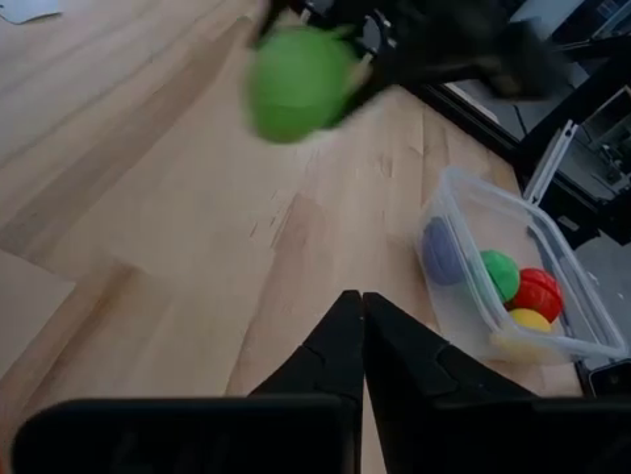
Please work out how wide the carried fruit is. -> It measures about 4.4 cm.
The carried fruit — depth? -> Around 18.1 cm.
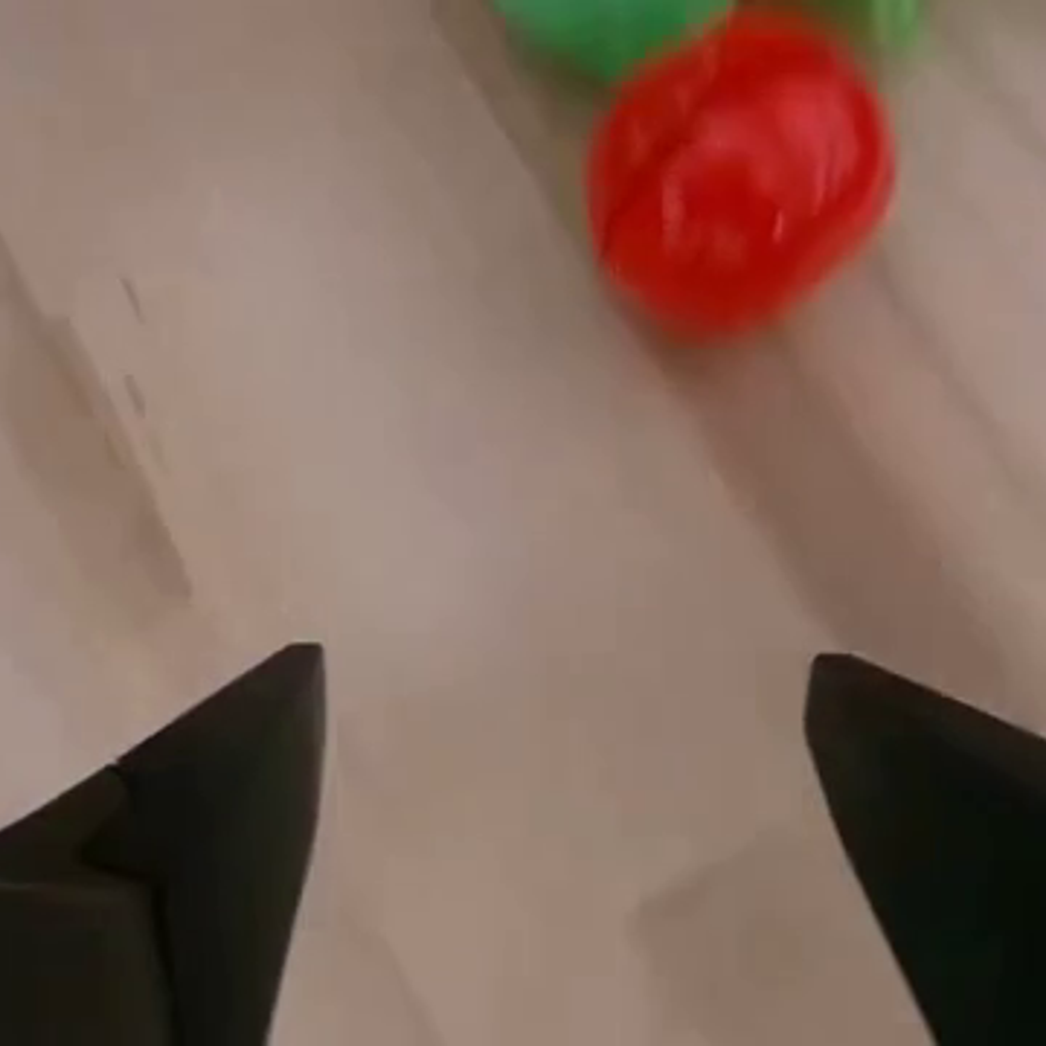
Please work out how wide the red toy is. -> It measures about 5.3 cm.
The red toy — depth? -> Around 15.5 cm.
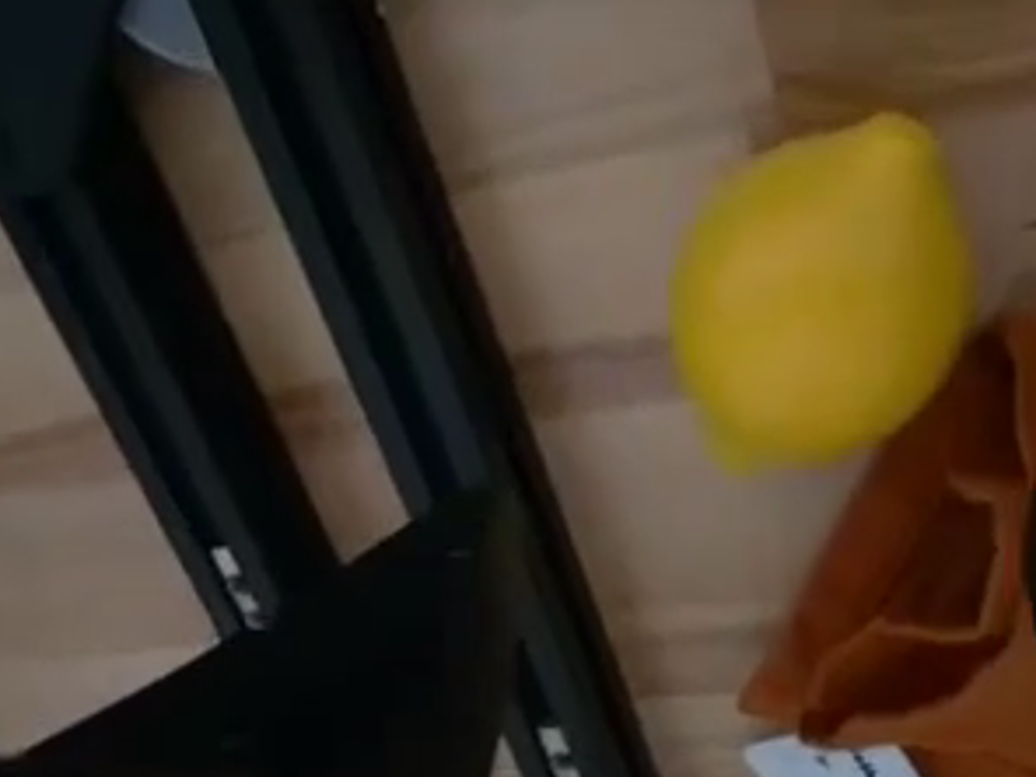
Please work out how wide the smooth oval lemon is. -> It measures about 4.3 cm.
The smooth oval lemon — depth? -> Around 14.8 cm.
